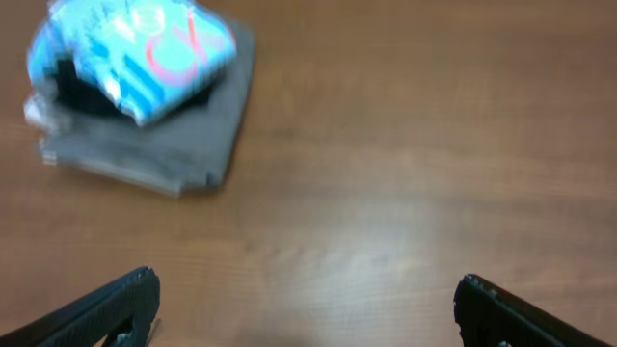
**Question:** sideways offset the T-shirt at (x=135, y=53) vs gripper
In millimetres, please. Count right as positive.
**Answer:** -197

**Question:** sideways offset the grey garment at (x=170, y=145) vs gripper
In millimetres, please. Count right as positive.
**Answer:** -172

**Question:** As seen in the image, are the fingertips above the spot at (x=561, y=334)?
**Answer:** Yes.

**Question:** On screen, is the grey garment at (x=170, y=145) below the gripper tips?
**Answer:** No.

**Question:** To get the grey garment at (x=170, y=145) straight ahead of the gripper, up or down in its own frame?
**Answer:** down

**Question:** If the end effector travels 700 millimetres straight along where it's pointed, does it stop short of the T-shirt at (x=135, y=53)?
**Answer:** No.

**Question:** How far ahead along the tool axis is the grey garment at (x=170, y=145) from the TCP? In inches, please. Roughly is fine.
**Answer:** 11

